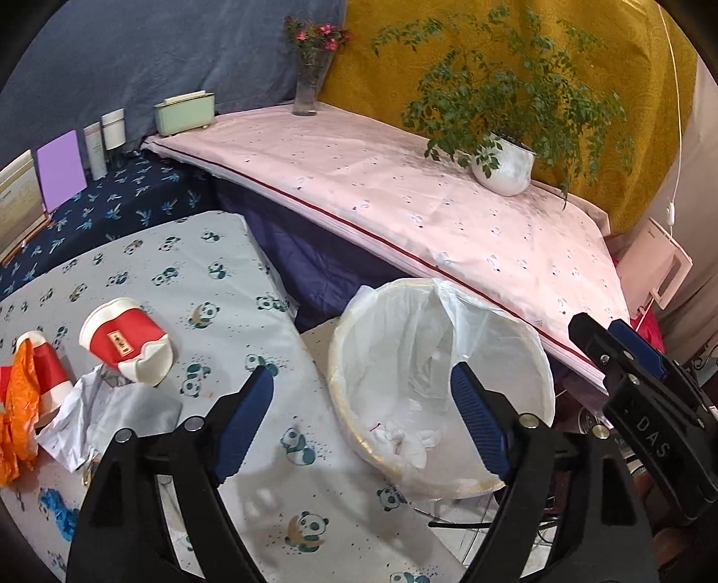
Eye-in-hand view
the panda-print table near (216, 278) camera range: 29.9 cm
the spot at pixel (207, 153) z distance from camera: 48.4 cm
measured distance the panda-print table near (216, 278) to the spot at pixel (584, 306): 54.4 cm
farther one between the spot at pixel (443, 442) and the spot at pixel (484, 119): the spot at pixel (484, 119)
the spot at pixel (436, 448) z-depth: 38.6 cm
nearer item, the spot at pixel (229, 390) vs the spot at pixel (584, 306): the spot at pixel (229, 390)
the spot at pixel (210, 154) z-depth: 47.9 cm
